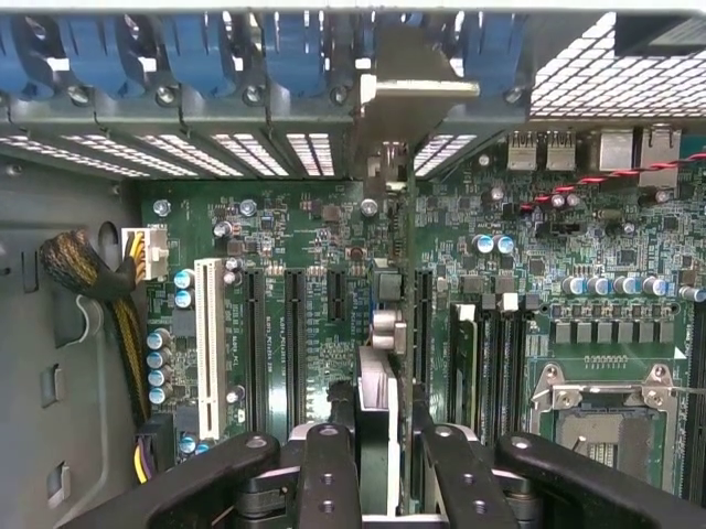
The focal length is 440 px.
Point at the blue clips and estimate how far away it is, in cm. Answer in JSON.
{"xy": [293, 51], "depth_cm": 8.5}
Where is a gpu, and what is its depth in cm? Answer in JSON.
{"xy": [378, 381], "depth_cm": 12.9}
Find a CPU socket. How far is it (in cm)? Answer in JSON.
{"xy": [600, 409], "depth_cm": 21.8}
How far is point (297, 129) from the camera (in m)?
0.112
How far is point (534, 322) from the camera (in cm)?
21.6
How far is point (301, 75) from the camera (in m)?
0.092
